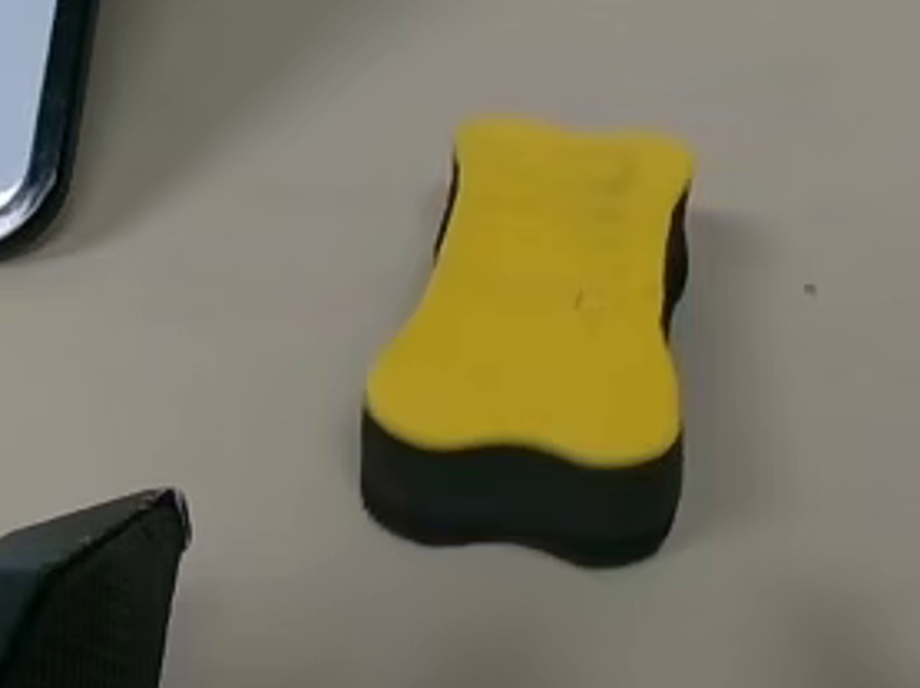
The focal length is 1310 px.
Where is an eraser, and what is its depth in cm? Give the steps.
Pixel: (534, 302)
Opposite edges: (403, 327), (672, 356)
Size in pixels = √((672 - 403)² + (356 - 327)²) = 271 px
Actual size ≈ 3.5 cm
Depth = focal length · actual size / size in pixels = 1310 · 3.5 / 271 = 16.9 cm
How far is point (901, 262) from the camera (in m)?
0.211
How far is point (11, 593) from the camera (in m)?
0.075
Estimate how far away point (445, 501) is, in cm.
16.5
